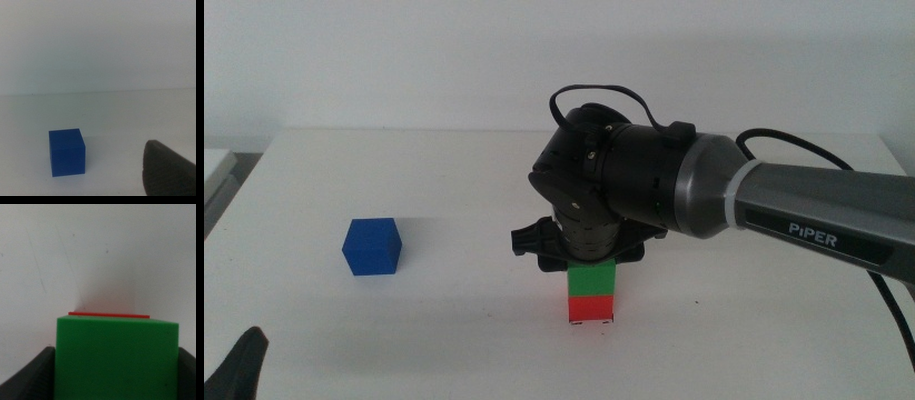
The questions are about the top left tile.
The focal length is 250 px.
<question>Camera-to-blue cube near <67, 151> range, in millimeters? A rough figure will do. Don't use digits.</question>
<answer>three hundred fifty-four millimetres</answer>
